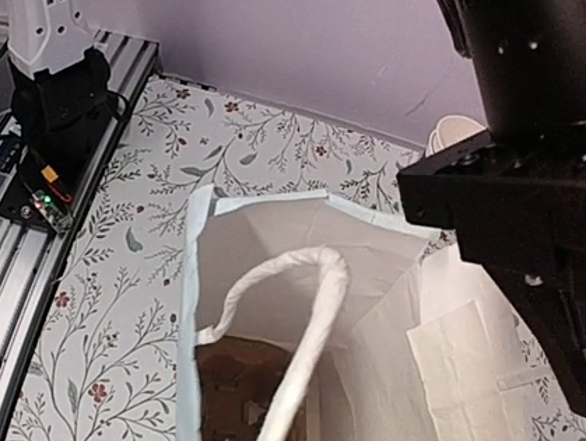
camera to the point at x=466, y=370 distance pls
Use centimeters. Return JSON. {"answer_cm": 19.0}
Range to the point at x=77, y=423, in centimeters? Return JSON. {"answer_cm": 34.3}
How far do you reckon the point at x=390, y=55 is from the point at x=529, y=191, in centimeters? Return JSON. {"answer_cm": 55.1}
